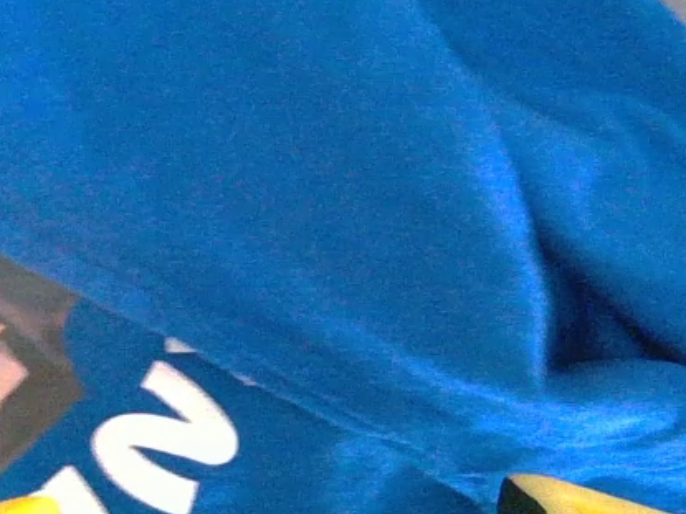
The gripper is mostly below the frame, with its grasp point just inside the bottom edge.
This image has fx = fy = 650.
How far sideways must you move the gripper to be aligned with the blue cloth near (366,136), in centimeters?
Right: 1.8 centimetres
How much farther forward along the gripper's pointing direction is the blue cloth near (366,136) than the fingertips?
Options: 12.7 centimetres | 6.7 centimetres | 24.2 centimetres
6.7 centimetres
Relative to the claw's center line in the wrist camera, how far up or down is the blue cloth near (366,136)?
Options: up: 3.8 centimetres | down: 3.8 centimetres
up: 3.8 centimetres
